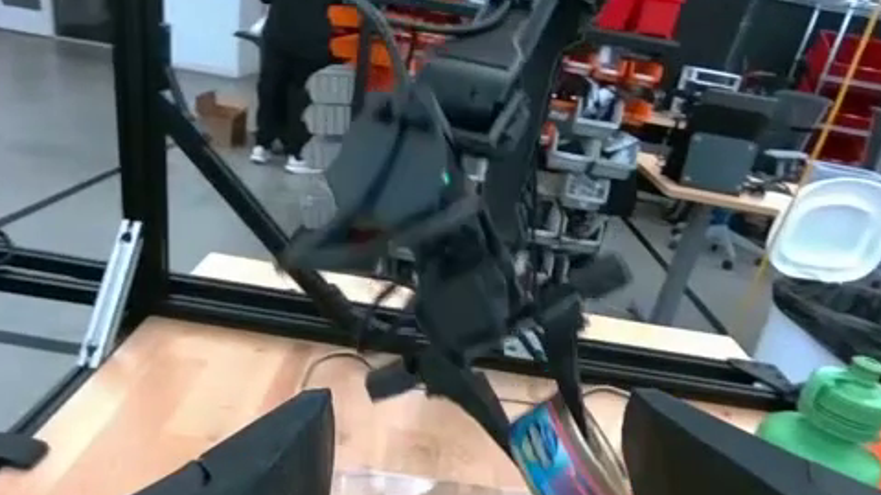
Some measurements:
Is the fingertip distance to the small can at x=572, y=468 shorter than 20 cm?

No.

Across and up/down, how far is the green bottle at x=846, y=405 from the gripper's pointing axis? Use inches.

9.6 in right; 4.8 in down.

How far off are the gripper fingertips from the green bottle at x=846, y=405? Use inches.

13.6 in.

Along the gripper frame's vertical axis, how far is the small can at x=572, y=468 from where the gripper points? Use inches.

6.3 in down.

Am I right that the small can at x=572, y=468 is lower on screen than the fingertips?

Yes.

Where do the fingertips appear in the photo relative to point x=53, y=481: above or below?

Above.

